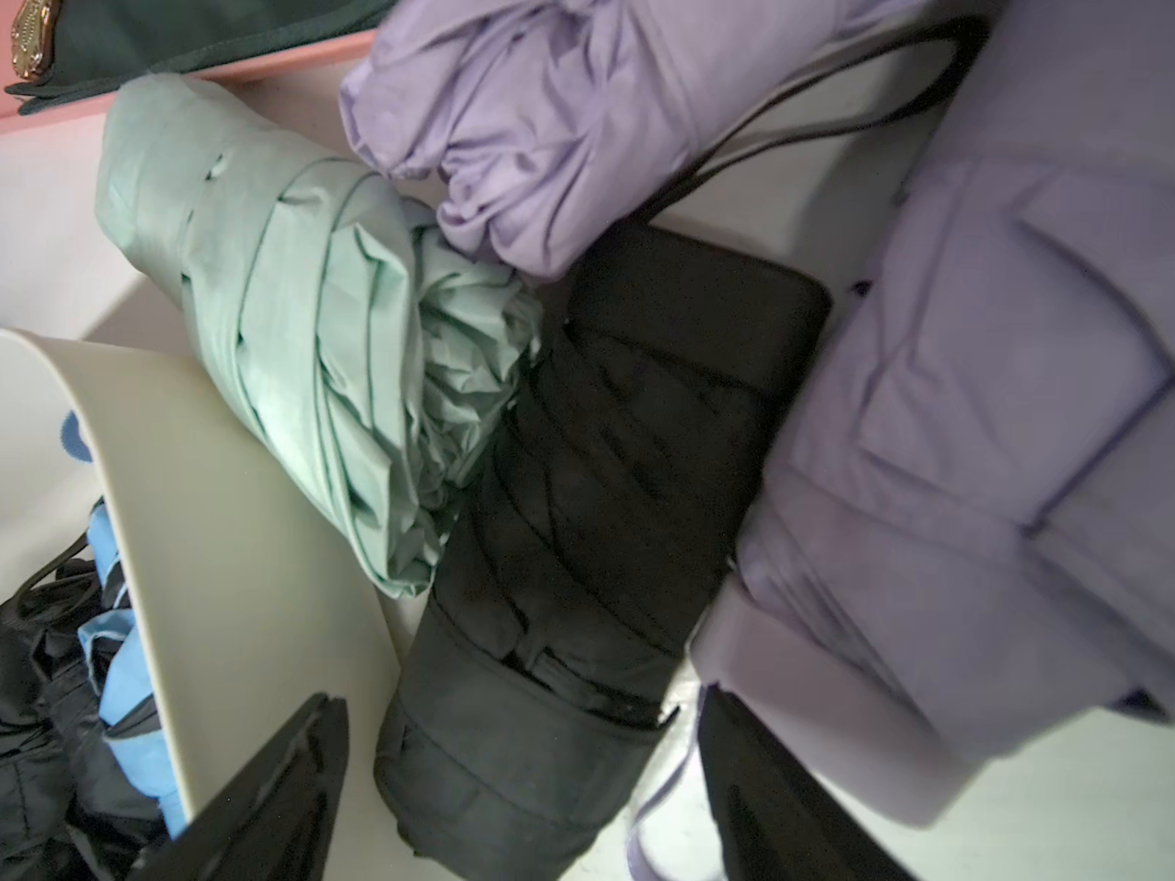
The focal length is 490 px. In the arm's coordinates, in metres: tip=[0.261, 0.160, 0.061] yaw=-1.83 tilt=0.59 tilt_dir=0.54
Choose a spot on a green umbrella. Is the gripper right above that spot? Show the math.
Green umbrella: at (307, 327)
Where the gripper would land: (553, 673)
Offset right in the image ≈ -0.048 m
Offset up in the image ≈ 0.070 m
Image right, in the arm's axes = (cos(yaw), sin(yaw)) = (cos(-1.83), sin(-1.83)) = (-0.256, -0.967)
Image up, in the arm's axes = (-sin(yaw), cos(yaw)) = (0.967, -0.256)
Move = offset right * image right + offset up * image up = -0.048 * (-0.256, -0.967) + 0.070 * (0.967, -0.256) = (0.080, 0.028) m
New position = tip + move = (0.261, 0.160) + (0.080, 0.028) = (0.341, 0.188) m
Distance to move = sqrt(0.080^2 + 0.028^2) = 0.085 m
Lined up (within 0.02 m)? 0.085 >= 0.02, so no
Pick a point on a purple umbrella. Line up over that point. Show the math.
Purple umbrella: at (535, 129)
Where the gripper would land: (553, 673)
Offset right in the image ≈ 0.002 m
Offset up in the image ≈ 0.101 m
Image right, in the arm's axes = (cos(yaw), sin(yaw)) = (cos(-1.83), sin(-1.83)) = (-0.256, -0.967)
Image up, in the arm's axes = (-sin(yaw), cos(yaw)) = (0.967, -0.256)
Move = offset right * image right + offset up * image up = 0.002 * (-0.256, -0.967) + 0.101 * (0.967, -0.256) = (0.097, -0.028) m
New position = tip + move = (0.261, 0.160) + (0.097, -0.028) = (0.358, 0.132) m
Distance to move = sqrt(0.097^2 + (-0.028)^2) = 0.101 m
Already lined up (within 0.02 m)? 0.101 >= 0.02, so no
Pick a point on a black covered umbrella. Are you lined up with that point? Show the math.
Black covered umbrella: at (581, 496)
Where the gripper would land: (553, 673)
Offset right in the image ≈ 0.006 m
Offset up in the image ≈ 0.038 m
Image right, in the arm's axes = (cos(yaw), sin(yaw)) = (cos(-1.83), sin(-1.83)) = (-0.256, -0.967)
Image up, in the arm's axes = (-sin(yaw), cos(yaw)) = (0.967, -0.256)
Move = offset right * image right + offset up * image up = 0.006 * (-0.256, -0.967) + 0.038 * (0.967, -0.256) = (0.035, -0.016) m
New position = tip + move = (0.261, 0.160) + (0.035, -0.016) = (0.296, 0.144) m
Distance to move = sqrt(0.035^2 + (-0.016)^2) = 0.038 m
Lined up (within 0.02 m)? 0.038 >= 0.02, so no
